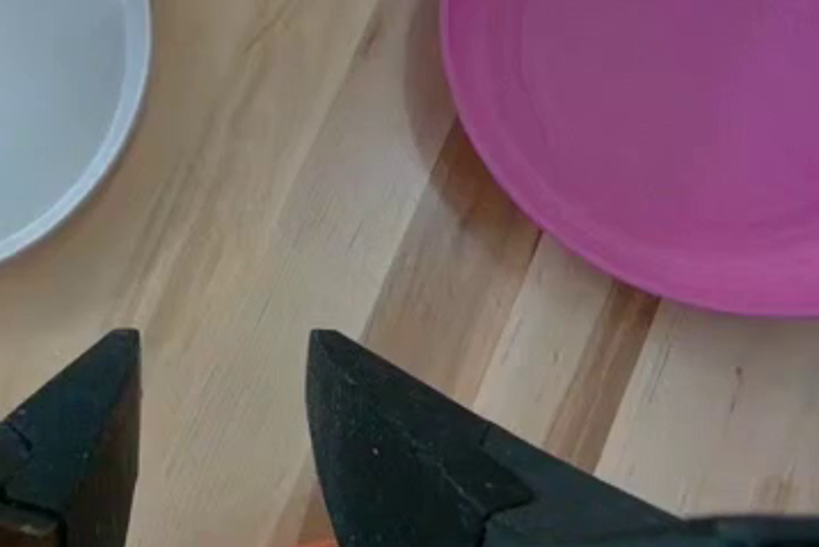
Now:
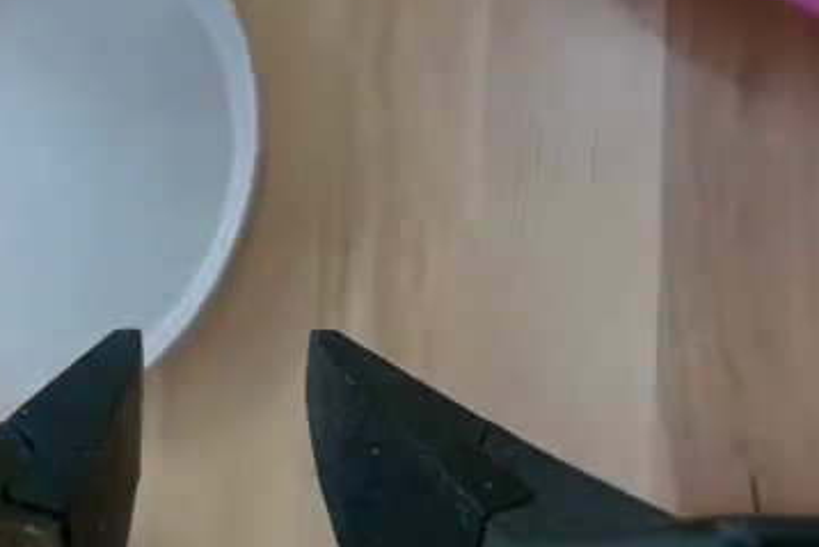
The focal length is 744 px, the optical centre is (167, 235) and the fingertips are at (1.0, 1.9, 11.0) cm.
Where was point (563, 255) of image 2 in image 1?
[308, 299]
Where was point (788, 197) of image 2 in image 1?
[456, 311]
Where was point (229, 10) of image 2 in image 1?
[147, 20]
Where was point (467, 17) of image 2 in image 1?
[313, 101]
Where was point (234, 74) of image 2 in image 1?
[131, 72]
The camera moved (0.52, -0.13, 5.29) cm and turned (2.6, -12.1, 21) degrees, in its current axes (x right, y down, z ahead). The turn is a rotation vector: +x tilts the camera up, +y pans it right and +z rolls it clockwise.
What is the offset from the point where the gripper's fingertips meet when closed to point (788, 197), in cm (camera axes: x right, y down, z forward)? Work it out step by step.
In image 1: (456, 311)
Lens distortion: small
With the camera's turn undone = (456, 311) rotated by (-2.6, 12.1, -21) degrees = (670, 203)
Disparity in x = 670 - 788 = -118 px
Pixels from centre = 670 - 167 = 503 px
Depth = (focal length · move right - pixels from centre · move ahead) / disparity = (744 · 0.52 - 503 · 5.29) / (-118) = (386.88 - 2660.87) / (-118) = -2273.99 / (-118) = 19.3 cm
Right of the camera ≈ 16.4 cm
Down from the camera ≈ -1.0 cm
Offset = (right, down, depth) - fingertips = (16.4, -1.0, 19.3) - (1.0, 1.9, 11.0) = (15.4, -2.9, 8.3) cm
Between the fingers? no
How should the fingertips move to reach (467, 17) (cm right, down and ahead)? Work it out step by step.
In image 1: (313, 101)
Lens distortion: small
With the camera's turn undone = (313, 101) rotated by (-2.6, 12.1, -21) degrees = (424, 53)
Disparity in x = 424 - 467 = -43 px
Pixels from centre = 424 - 167 = 257 px
Depth = (focal length · move right - pixels from centre · move ahead) / disparity = (744 · 0.52 - 257 · 5.29) / (-43) = (386.88 - 1359.53) / (-43) = -972.65 / (-43) = 22.6 cm
Right of the camera = (x - centre x) · depth / focal length = (467 - 167) · 22.6 / 744 = 9.1 cm
Down from the camera = (y - centre y) · depth / focal length = (17 - 235) · 22.6 / 744 = -6.6 cm
Offset = (right, down, depth) - fingertips = (9.1, -6.6, 22.6) - (1.0, 1.9, 11.0) = (8.1, -8.5, 11.6) cm
Between the fingers? no
